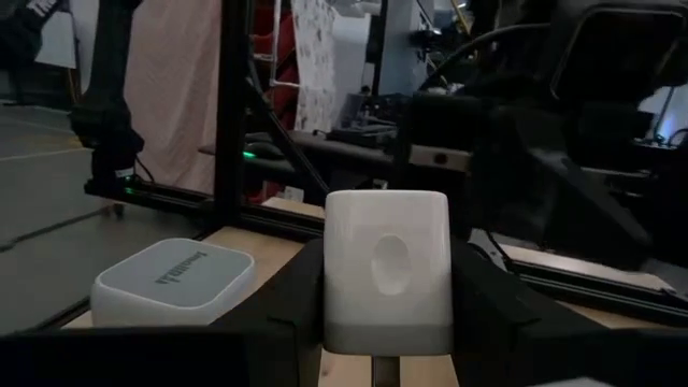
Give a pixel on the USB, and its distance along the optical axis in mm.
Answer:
(388, 268), 82 mm

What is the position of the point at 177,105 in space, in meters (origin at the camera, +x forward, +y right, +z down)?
(2.130, -1.052, -0.542)

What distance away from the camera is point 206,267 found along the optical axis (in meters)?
0.18

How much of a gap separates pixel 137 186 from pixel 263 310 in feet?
2.28

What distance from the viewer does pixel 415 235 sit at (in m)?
0.08

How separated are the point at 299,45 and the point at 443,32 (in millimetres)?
1282

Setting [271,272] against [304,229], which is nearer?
[271,272]

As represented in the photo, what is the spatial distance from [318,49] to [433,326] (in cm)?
257.3

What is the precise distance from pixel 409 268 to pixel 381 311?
0.01 meters

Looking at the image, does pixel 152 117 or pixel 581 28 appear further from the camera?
pixel 152 117

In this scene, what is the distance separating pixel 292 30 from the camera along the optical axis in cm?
205.0

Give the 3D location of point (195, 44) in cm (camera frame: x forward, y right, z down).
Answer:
(200.7, -89.2, -87.0)

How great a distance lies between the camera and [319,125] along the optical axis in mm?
2567

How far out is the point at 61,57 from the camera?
3854mm

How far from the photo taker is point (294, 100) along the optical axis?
2.18m

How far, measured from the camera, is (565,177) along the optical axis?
4.99 inches

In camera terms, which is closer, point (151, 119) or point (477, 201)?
point (477, 201)

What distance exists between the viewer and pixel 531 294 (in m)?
0.07
